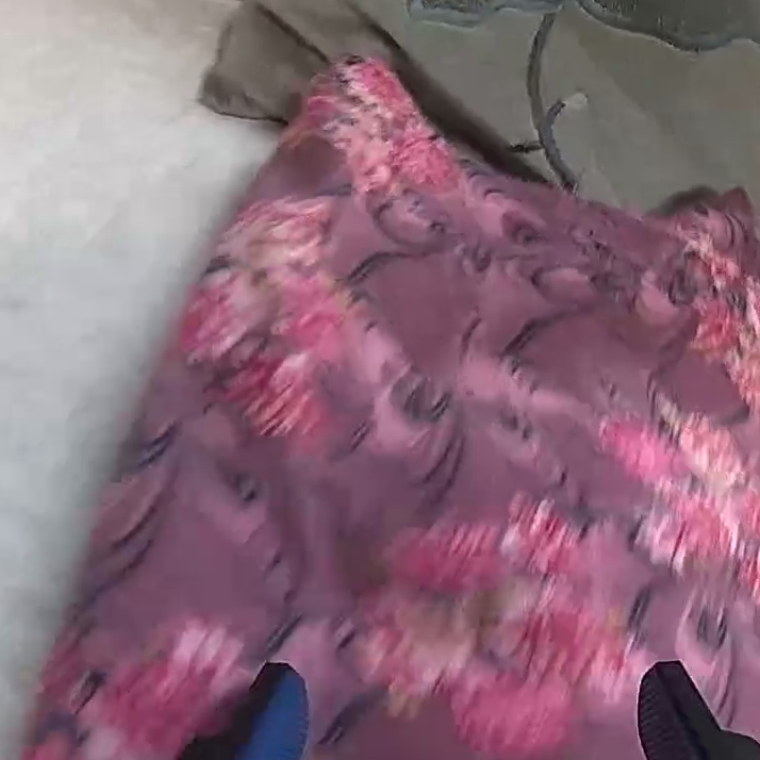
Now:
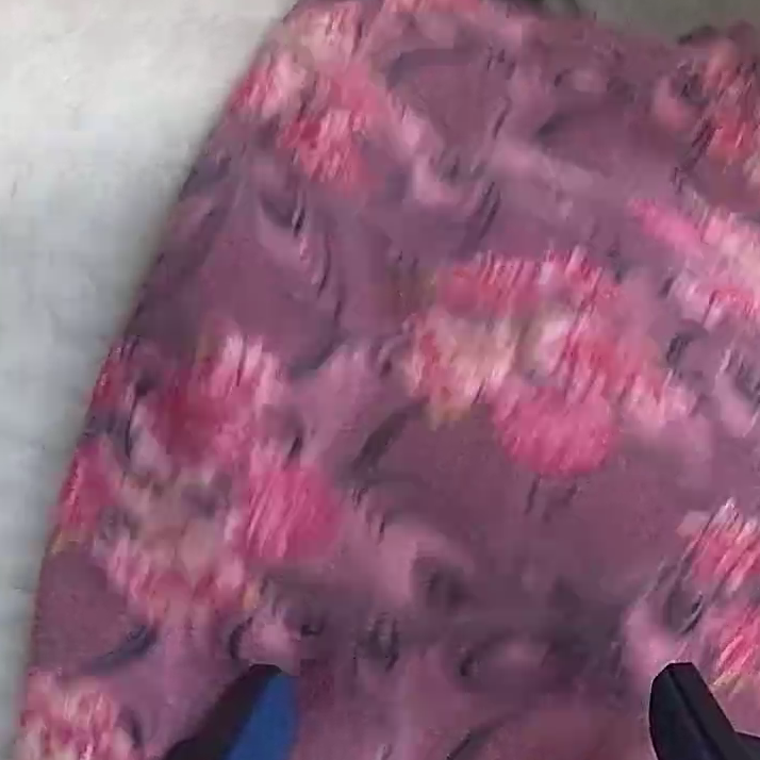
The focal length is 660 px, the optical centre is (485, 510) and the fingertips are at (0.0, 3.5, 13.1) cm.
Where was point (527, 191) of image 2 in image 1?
[494, 426]
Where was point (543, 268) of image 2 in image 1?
[508, 532]
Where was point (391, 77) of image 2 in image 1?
[355, 288]
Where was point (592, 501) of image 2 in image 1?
out of view
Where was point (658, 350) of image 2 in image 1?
[621, 615]
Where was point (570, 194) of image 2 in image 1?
[538, 426]
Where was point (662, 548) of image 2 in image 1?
out of view
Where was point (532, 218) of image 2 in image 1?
[499, 461]
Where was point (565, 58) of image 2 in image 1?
[544, 251]
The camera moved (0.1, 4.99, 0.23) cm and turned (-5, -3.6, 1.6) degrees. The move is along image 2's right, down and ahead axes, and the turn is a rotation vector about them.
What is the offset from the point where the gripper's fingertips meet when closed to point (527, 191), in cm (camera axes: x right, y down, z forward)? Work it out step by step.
In image 1: (494, 426)
Lens distortion: too large to triangulate
Estimated depth ≈ 15.8 cm
Right of the camera ≈ 1.1 cm
Down from the camera ≈ -8.3 cm
Offset = (right, down, depth) - fingertips = (1.1, -8.3, 15.8) - (0.0, 3.5, 13.1) = (1.1, -11.8, 2.7) cm
Between the fingers? no
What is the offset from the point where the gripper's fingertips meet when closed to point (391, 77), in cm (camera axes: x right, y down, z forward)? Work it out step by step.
In image 1: (355, 288)
Lens distortion: too large to triangulate
Estimated depth ≈ 15.1 cm
Right of the camera ≈ -2.6 cm
Down from the camera ≈ -11.9 cm
Offset = (right, down, depth) - fingertips = (-2.6, -11.9, 15.1) - (0.0, 3.5, 13.1) = (-2.6, -15.4, 2.0) cm
Between the fingers? no
